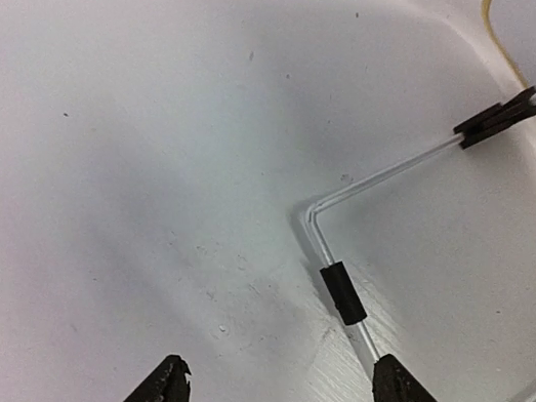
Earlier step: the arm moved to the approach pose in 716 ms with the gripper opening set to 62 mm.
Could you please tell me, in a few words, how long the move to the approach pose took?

716 ms

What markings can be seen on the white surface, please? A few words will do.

Small specks and faint scratches

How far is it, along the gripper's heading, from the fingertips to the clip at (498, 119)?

around 112 millimeters

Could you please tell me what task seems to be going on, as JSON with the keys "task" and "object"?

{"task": "reaching for or handling an object with a gripper", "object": "clear tube"}

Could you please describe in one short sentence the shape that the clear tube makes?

The clear tube makes an angled, L-like shape with one sharp bend.

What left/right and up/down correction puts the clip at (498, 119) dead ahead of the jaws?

123 millimeters to the right, 52 millimeters up

